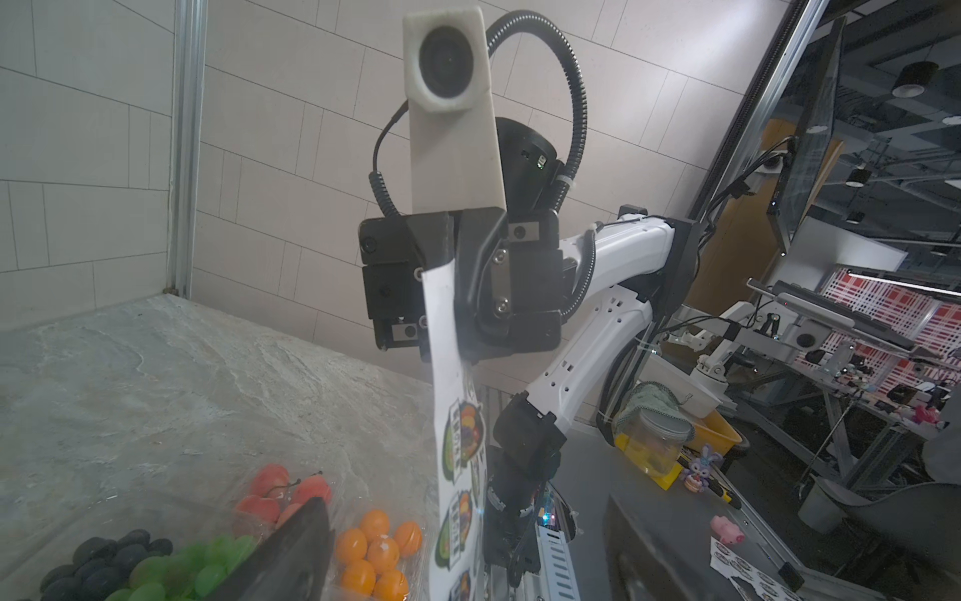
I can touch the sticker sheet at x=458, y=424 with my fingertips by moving 0.3 centimetres left, 0.2 centimetres up and 2.8 centimetres forward.
